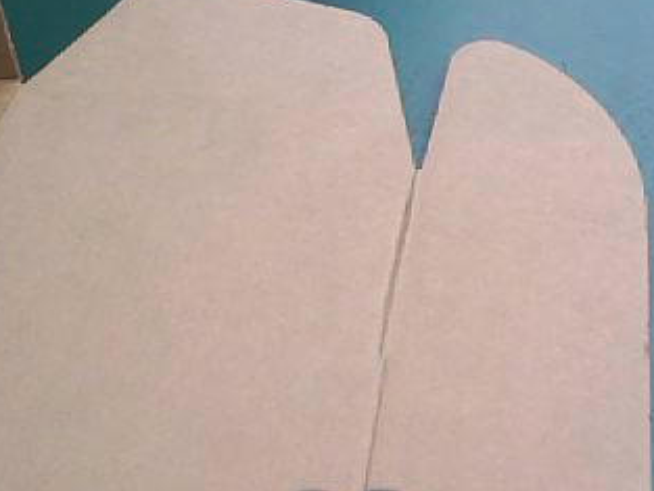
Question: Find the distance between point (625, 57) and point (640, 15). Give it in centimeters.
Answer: 4.0

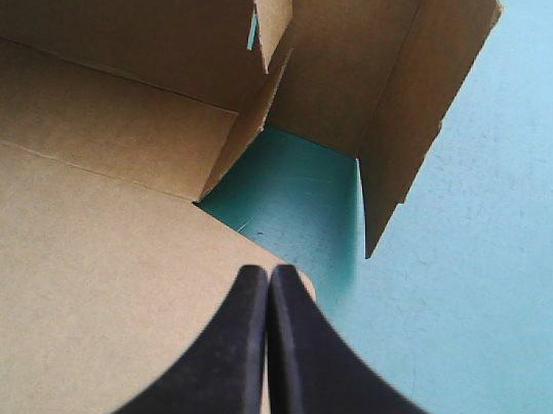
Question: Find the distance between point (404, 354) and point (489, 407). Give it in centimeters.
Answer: 5.4

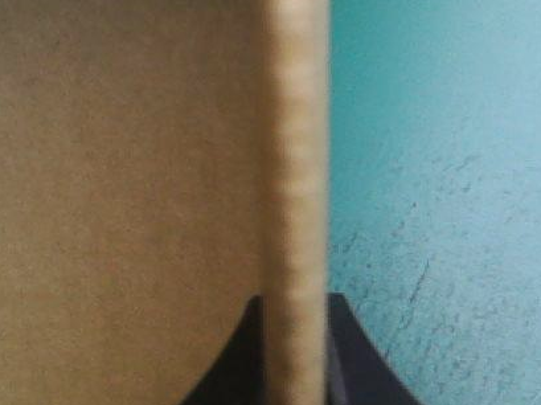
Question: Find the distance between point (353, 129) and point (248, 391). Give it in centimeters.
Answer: 35.8

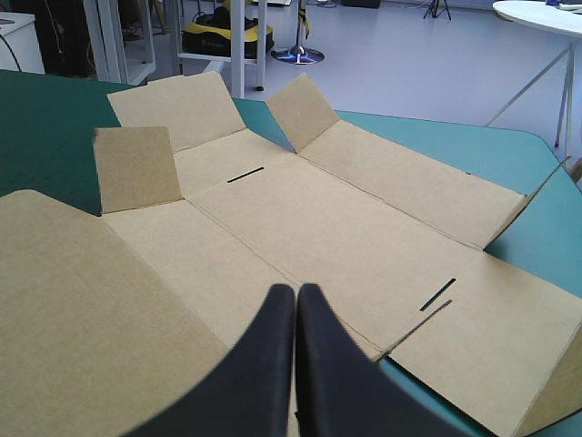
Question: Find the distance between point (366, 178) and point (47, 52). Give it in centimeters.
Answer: 242.0

